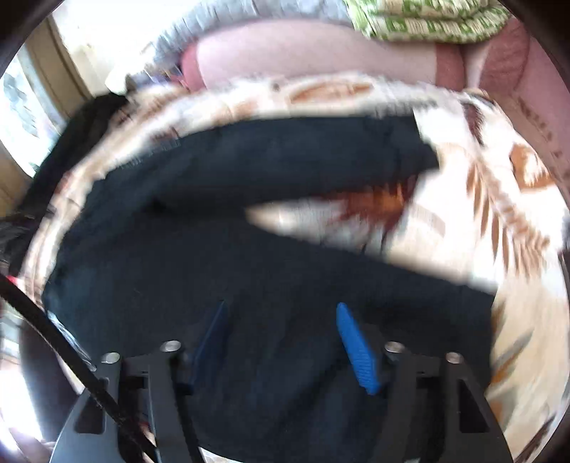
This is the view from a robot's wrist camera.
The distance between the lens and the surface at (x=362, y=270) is 147mm.
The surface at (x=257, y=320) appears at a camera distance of 138mm.
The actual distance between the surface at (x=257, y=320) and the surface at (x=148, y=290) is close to 101mm.
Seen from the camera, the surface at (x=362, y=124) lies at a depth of 225mm.
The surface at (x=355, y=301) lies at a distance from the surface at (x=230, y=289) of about 88mm.
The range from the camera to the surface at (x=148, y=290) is 159mm.
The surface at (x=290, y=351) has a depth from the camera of 122mm.
